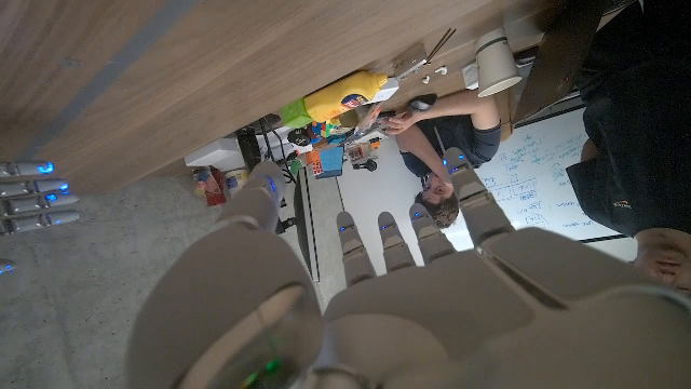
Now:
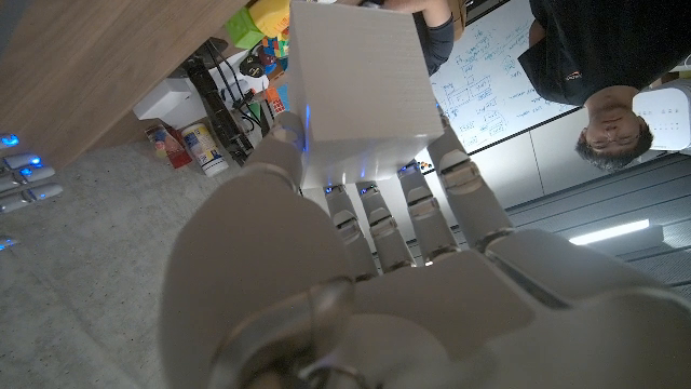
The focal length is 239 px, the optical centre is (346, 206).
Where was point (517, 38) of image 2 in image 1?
[569, 149]
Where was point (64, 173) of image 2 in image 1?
[111, 195]
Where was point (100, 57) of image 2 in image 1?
[162, 123]
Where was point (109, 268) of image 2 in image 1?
[114, 294]
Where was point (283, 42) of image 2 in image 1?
[331, 125]
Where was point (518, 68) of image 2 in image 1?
[567, 178]
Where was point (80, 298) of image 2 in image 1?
[75, 321]
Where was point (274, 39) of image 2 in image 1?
[323, 123]
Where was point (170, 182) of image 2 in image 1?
[200, 217]
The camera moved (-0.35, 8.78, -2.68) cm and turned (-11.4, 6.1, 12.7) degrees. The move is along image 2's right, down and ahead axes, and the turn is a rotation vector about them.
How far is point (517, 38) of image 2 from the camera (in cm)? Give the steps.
In image 1: (569, 149)
Lens distortion: small, but non-square pixels can throw off triangulation
Depth by eye ≈ 156.3 cm
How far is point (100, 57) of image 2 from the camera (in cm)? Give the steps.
In image 1: (162, 123)
Lens distortion: small, but non-square pixels can throw off triangulation
Depth by eye ≈ 38.8 cm
